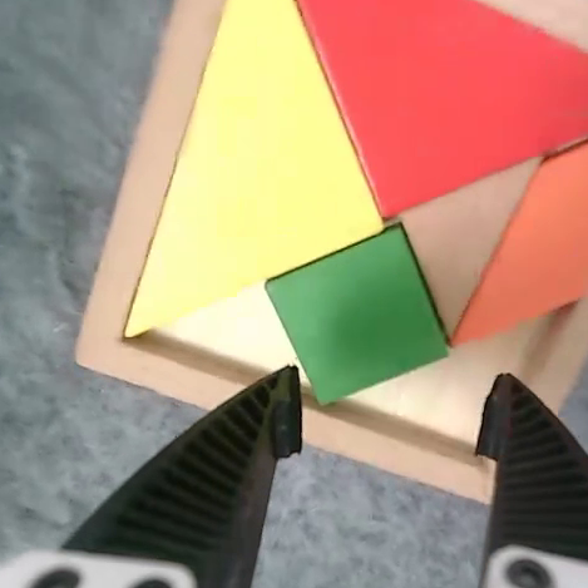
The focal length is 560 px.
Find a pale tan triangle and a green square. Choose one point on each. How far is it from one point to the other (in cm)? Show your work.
Pale tan triangle: pixel (455, 228), depth ≈ 14.2 cm
Green square: pixel (355, 310), depth ≈ 14.2 cm
Offset in the image plane ≈ 3.2 cm
Depth offset = 14.2 - 14.2 = 0.0 cm
Straight-line distance = √(offset in the image plane² + depth offset²) = √(3.2² + 0.0²) = 3.2 cm
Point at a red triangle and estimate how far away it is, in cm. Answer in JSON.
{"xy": [455, 90], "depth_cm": 12.8}
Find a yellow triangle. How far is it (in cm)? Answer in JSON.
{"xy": [268, 193], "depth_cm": 13.3}
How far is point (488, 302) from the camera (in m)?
0.142
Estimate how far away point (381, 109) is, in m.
0.128
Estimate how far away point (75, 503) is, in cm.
16.4
